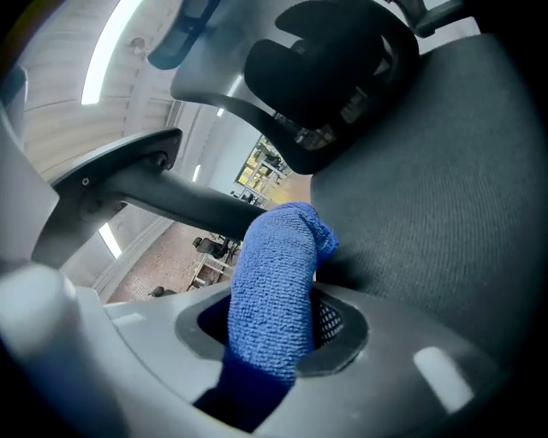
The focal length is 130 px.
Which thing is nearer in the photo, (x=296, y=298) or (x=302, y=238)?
(x=296, y=298)

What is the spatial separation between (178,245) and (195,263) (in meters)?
0.80

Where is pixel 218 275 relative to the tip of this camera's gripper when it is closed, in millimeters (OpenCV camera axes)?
(-1571, 1735, 3459)

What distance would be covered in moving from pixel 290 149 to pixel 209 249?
10.912 ft

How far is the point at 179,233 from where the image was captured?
3757 millimetres

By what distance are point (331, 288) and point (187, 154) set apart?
4276mm

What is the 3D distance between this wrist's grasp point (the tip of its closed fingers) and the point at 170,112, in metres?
3.27

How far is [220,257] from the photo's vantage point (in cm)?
302.9

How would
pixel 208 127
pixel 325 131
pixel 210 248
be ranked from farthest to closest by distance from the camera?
pixel 208 127
pixel 210 248
pixel 325 131

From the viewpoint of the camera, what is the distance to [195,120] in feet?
7.98

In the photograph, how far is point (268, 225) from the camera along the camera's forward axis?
0.272 feet

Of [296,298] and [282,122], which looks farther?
[282,122]

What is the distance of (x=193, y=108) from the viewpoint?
6.871 ft

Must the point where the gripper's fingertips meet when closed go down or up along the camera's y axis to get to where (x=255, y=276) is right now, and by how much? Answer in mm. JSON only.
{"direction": "up", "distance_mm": 22}

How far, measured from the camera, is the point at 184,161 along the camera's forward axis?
3.16m

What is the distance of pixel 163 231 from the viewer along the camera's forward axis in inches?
135.76

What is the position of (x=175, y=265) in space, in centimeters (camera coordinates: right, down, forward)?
(-267.8, 140.0, 304.2)

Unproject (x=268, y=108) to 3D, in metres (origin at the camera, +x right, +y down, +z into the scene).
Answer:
(-0.005, -0.237, 0.235)

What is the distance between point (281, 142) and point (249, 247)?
0.905 feet

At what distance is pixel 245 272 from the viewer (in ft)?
0.22

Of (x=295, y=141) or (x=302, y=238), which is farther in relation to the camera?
(x=295, y=141)

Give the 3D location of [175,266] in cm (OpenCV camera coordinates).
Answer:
(-266.6, 141.8, 302.3)

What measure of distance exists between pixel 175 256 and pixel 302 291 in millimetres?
4372

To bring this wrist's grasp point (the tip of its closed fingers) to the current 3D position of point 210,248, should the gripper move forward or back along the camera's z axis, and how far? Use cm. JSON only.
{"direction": "forward", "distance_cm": 294.2}

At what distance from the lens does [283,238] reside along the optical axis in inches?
2.96

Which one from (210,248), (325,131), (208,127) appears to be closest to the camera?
(325,131)

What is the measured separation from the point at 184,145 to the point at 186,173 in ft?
5.11
